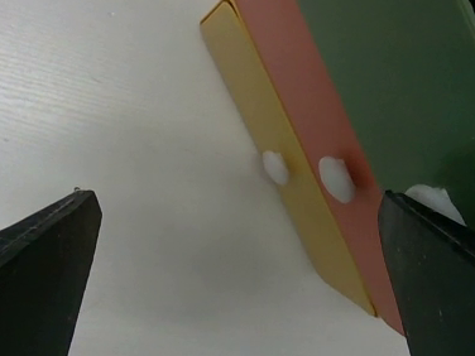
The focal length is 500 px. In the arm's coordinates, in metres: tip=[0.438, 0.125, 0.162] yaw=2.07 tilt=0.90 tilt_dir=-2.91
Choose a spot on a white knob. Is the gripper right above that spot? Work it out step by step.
White knob: at (334, 174)
Going straight down, the gripper lands at: (159, 168)
Error right in the image ≈ 0.057 m
Error up in the image ≈ 0.003 m
Image right, in the arm's axes = (cos(yaw), sin(yaw)) = (cos(2.07), sin(2.07)) = (-0.479, 0.878)
Image up, in the arm's axes = (-sin(yaw), cos(yaw)) = (-0.878, -0.479)
Move = error right · image right + error up · image up = 0.057 · (-0.479, 0.878) + 0.003 · (-0.878, -0.479) = (-0.030, 0.049) m
Target = tip + move = (0.438, 0.125) + (-0.030, 0.049) = (0.408, 0.174) m
Distance to move = √((-0.030)² + 0.049²) = 0.057 m
Lined up (within 0.02 m)? 0.057 ≥ 0.02, so no
